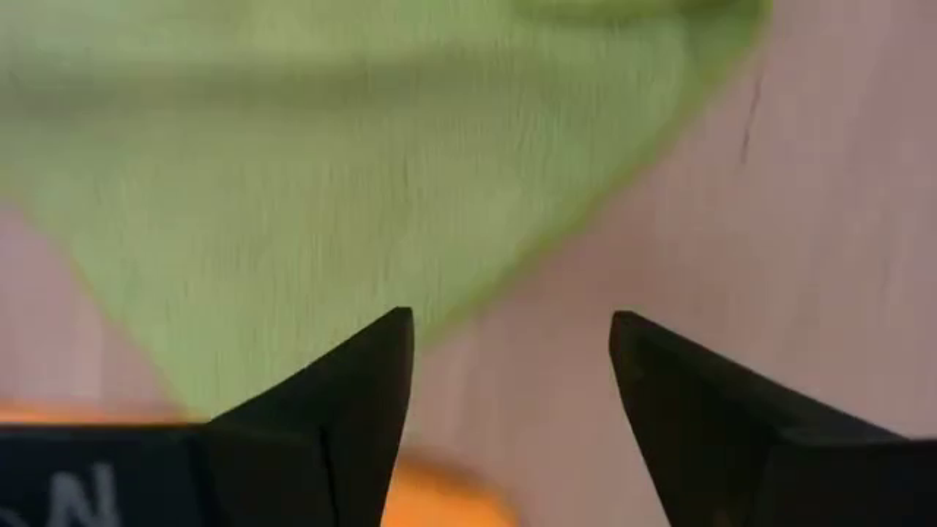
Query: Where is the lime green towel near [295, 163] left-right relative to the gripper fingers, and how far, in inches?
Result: Something like 2.6 inches left.
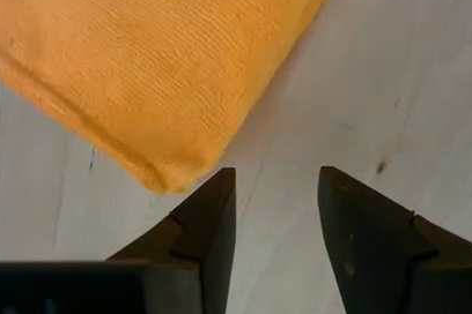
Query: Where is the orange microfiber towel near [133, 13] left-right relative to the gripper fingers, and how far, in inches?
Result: Something like 2.1 inches left.
